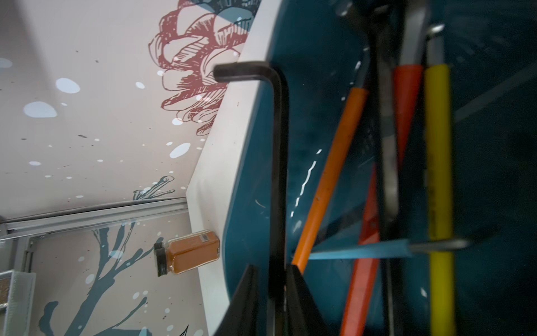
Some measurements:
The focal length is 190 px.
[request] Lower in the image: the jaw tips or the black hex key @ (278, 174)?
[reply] The jaw tips.
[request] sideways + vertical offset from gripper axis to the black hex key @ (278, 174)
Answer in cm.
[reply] 0.4 cm right, 4.3 cm up.
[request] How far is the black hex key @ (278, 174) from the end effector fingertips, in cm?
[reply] 4.7 cm.
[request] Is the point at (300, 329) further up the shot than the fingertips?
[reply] No.
